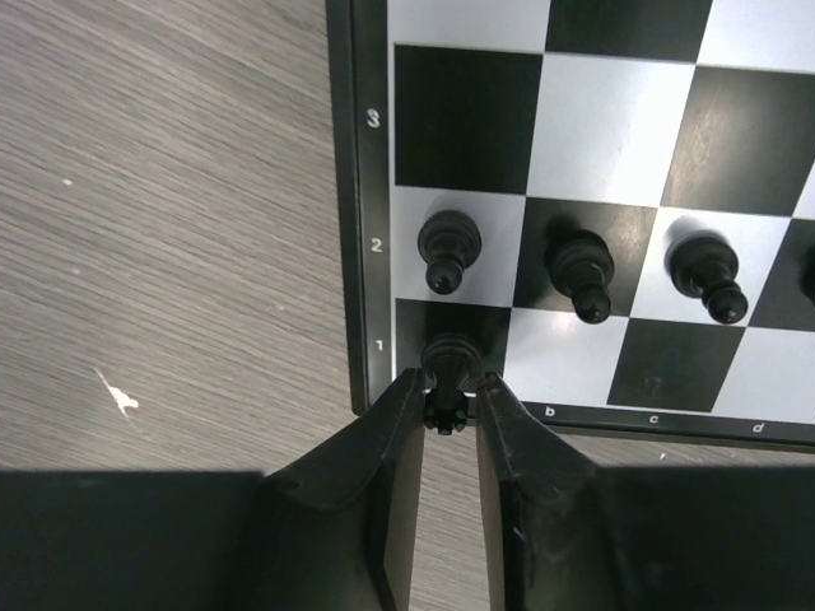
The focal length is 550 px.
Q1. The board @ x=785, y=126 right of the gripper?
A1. yes

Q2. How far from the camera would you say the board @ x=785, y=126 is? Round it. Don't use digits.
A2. twelve centimetres

